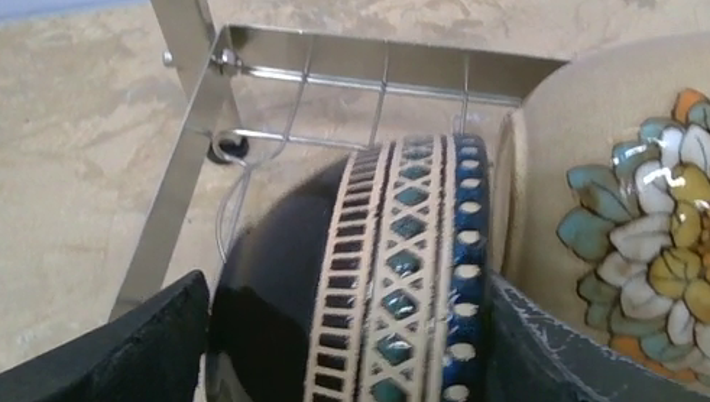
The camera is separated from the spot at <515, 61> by 0.260 meters.
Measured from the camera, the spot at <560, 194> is 0.167 meters away.
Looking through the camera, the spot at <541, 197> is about 0.171 meters away.
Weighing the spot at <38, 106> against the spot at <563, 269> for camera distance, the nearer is the spot at <563, 269>.
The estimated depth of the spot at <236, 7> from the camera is 0.396 meters.
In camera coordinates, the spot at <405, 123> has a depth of 0.339 meters.
